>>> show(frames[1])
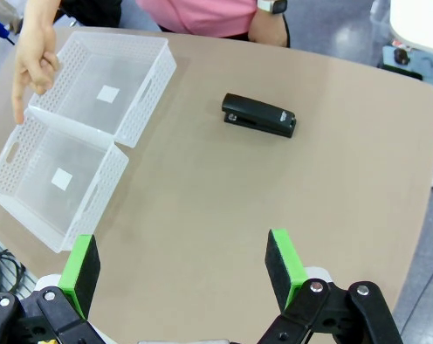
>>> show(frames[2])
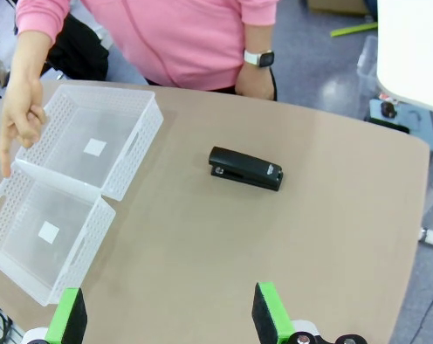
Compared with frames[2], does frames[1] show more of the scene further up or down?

Down.

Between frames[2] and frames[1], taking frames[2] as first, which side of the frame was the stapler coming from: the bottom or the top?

The bottom.

